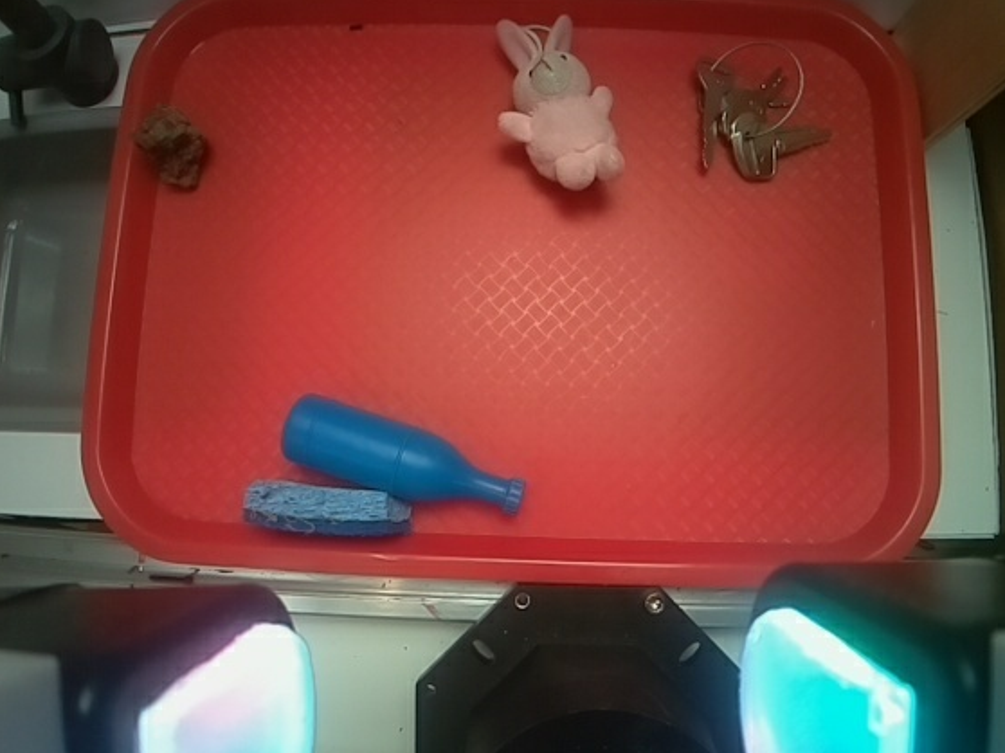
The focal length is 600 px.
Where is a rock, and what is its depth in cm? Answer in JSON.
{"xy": [173, 146], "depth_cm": 29.1}
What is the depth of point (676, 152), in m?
0.318
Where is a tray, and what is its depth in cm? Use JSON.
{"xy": [715, 355], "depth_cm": 30.7}
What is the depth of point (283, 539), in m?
0.292
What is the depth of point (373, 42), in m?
0.321
